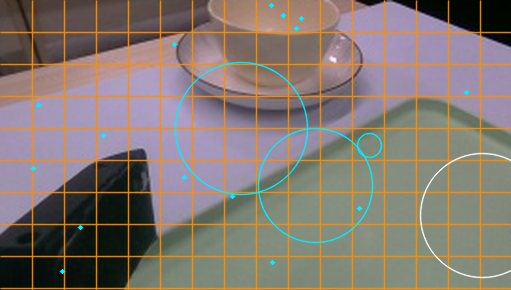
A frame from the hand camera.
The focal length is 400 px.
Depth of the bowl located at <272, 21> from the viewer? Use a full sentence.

The camera is separated from the bowl located at <272, 21> by 16.3 inches.

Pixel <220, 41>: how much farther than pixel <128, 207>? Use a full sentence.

Measured from the camera, pixel <220, 41> sits behind pixel <128, 207> by 10.7 inches.

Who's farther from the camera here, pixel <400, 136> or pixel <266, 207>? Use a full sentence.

In terms of distance to the camera, between pixel <400, 136> and pixel <266, 207> the larger belongs to pixel <400, 136>.

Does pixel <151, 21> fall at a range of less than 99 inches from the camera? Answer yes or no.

Yes.

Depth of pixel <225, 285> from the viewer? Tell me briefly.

Pixel <225, 285> appears at a camera distance of 8.7 inches.

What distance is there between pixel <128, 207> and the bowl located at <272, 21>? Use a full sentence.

A straight line from pixel <128, 207> to the bowl located at <272, 21> would be 14.2 inches long.

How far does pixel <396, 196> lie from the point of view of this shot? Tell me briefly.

The camera depth at pixel <396, 196> is 10.8 inches.

